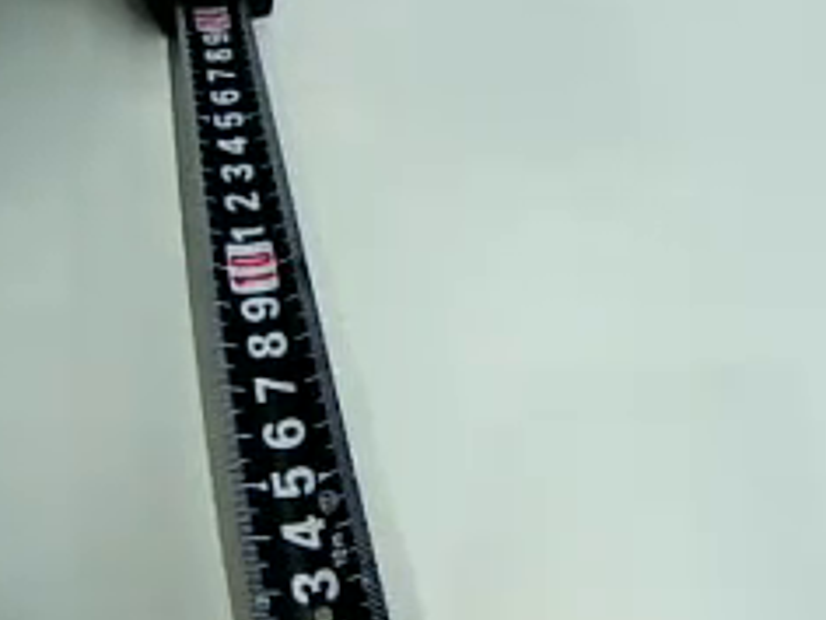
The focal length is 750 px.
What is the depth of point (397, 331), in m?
0.17
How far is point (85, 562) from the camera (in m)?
0.14
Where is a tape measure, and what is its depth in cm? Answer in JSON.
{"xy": [292, 516], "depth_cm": 13.3}
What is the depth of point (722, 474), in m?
0.14
